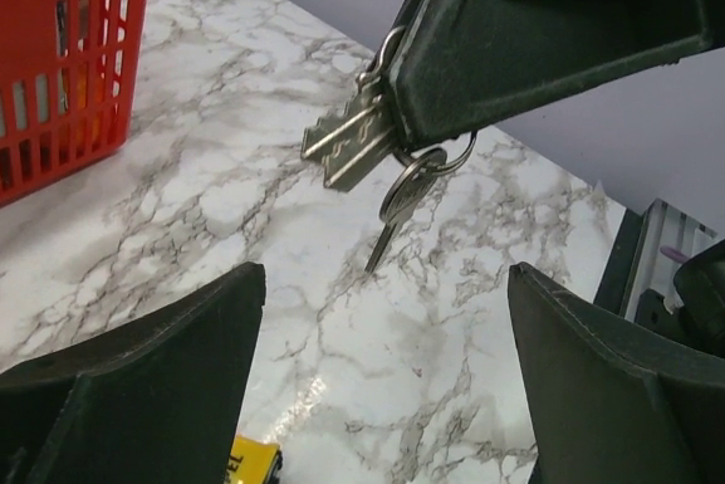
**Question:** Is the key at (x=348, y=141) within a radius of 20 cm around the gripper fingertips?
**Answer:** yep

